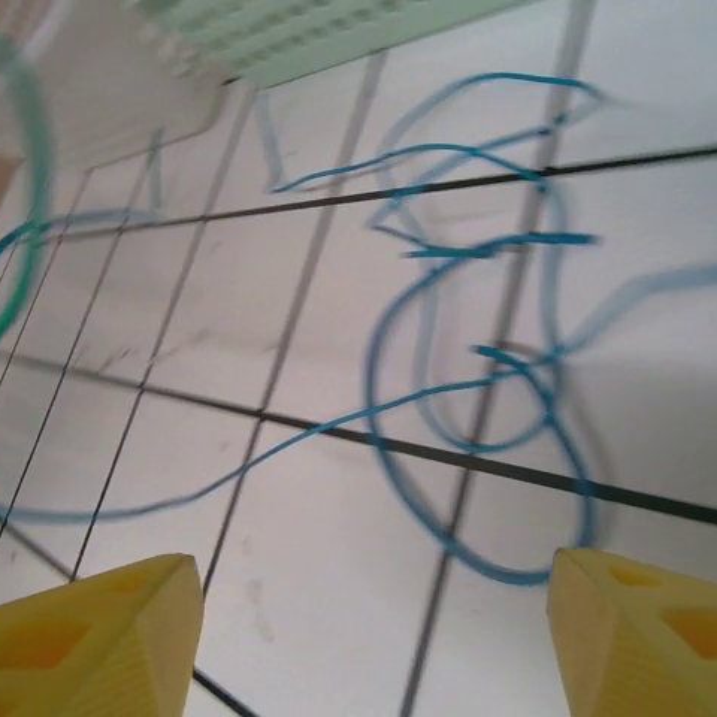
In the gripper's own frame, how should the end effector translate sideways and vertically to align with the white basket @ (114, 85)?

left 135 mm, up 66 mm

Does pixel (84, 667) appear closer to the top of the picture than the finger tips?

no

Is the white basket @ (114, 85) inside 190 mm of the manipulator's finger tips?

no

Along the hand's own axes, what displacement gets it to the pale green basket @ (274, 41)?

left 46 mm, up 86 mm, forward 261 mm

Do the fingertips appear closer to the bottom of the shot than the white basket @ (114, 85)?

yes

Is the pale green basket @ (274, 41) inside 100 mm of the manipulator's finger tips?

no

